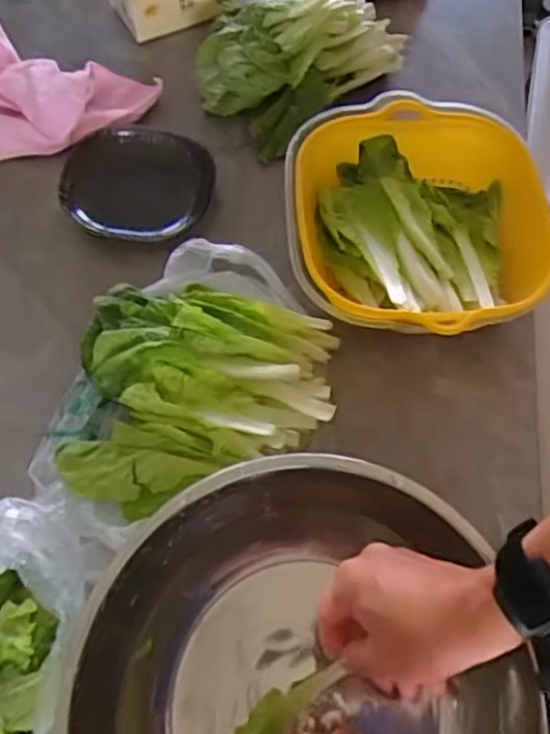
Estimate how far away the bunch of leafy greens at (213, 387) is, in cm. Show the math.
Edge pixels: (82, 346), (338, 346)
Actual span ≈ 21.4 cm
Span in pixels = 338 - 82 = 256 px
Focal length ≈ 710 px
Distance from the camera = focal length × actual span / span in pixels = 710 × 21.4 / 256 = 59.4 cm
